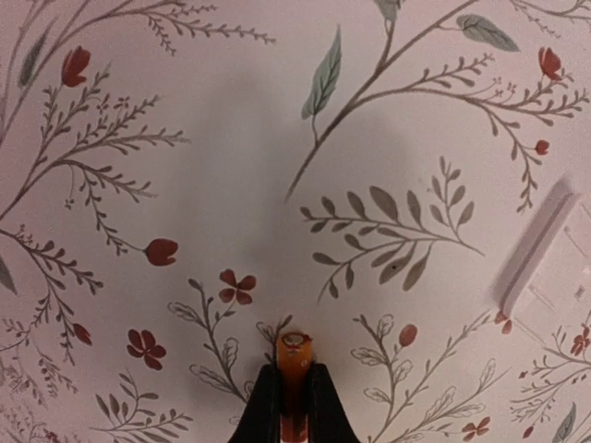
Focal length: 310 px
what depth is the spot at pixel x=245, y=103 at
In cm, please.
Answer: 8.4
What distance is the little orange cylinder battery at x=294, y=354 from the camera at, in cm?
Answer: 8.6
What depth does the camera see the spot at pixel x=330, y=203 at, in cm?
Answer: 8.6
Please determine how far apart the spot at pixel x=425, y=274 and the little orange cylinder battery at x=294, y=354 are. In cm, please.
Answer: 4.5
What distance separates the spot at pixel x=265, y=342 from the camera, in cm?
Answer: 9.4
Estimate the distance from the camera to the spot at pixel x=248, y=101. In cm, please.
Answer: 8.4
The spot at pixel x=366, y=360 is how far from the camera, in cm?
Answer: 9.3
